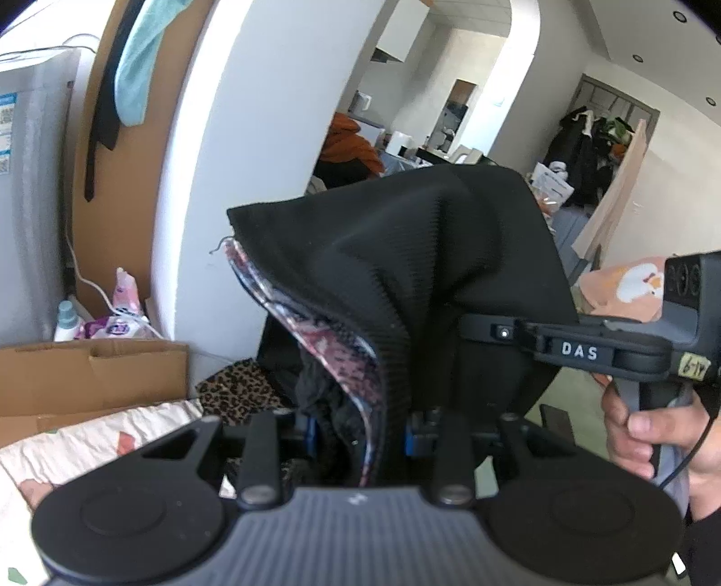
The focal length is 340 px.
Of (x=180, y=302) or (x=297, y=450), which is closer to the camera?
(x=297, y=450)

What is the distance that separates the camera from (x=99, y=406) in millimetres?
591

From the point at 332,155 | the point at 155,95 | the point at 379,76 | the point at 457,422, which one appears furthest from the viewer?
the point at 379,76

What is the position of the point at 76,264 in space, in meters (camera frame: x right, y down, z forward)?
(-0.731, -0.143, 0.633)

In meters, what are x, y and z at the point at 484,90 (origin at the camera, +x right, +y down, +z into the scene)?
(0.837, -1.504, 1.692)

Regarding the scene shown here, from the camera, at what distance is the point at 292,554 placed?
0.042 meters

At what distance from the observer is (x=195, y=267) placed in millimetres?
574

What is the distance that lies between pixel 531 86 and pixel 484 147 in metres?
0.577

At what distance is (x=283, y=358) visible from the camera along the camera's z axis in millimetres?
878

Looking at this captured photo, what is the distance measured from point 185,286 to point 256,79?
0.401m

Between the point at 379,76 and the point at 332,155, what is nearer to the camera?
the point at 332,155

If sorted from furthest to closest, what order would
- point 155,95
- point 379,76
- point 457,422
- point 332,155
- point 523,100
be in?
1. point 379,76
2. point 523,100
3. point 332,155
4. point 155,95
5. point 457,422

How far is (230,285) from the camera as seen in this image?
0.647 m

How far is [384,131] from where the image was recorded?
2762 millimetres

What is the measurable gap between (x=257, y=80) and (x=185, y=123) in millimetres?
200

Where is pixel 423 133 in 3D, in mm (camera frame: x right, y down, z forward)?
(665, -1867, 2927)

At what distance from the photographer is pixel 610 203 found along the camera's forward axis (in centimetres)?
153.5

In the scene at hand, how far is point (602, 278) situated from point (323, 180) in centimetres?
100.3

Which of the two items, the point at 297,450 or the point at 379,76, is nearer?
the point at 297,450

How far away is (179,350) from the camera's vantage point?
0.636m

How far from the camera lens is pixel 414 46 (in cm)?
248.6

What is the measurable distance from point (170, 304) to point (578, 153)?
2.633 metres

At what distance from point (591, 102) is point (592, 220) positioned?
3.874 feet
